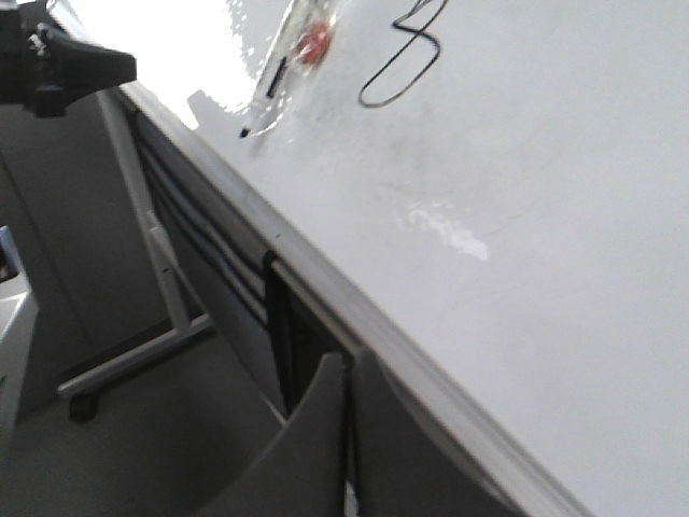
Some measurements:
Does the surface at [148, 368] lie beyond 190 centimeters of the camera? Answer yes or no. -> no
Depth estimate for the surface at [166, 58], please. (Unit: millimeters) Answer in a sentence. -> From where the picture was taken, the surface at [166, 58] is about 516 millimeters away.
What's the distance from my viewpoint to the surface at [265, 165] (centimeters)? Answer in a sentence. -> From where the picture was taken, the surface at [265, 165] is about 37.3 centimeters away.
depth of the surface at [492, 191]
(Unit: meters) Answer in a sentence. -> From the lens, the surface at [492, 191] is about 0.251 meters away.
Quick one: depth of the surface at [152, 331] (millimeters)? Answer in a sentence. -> The z-distance from the camera to the surface at [152, 331] is 1361 millimeters.
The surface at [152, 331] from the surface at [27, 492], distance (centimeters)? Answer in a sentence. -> A string stretched from the surface at [152, 331] to the surface at [27, 492] would measure 43.2 centimeters.
